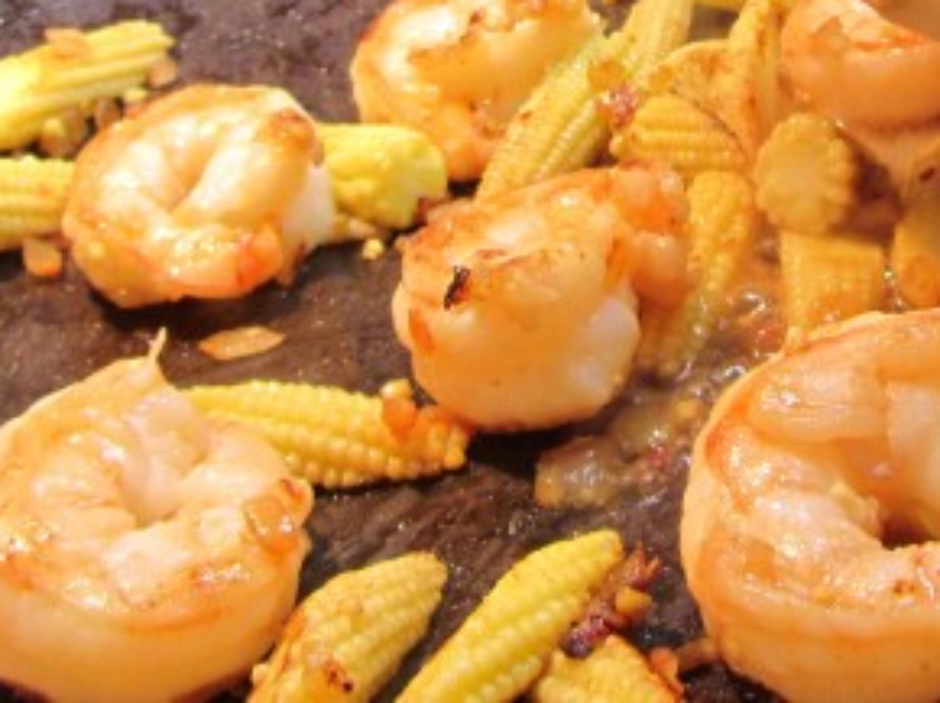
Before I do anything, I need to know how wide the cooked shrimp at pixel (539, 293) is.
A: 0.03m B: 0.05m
A

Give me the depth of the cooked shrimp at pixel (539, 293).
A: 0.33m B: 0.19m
A

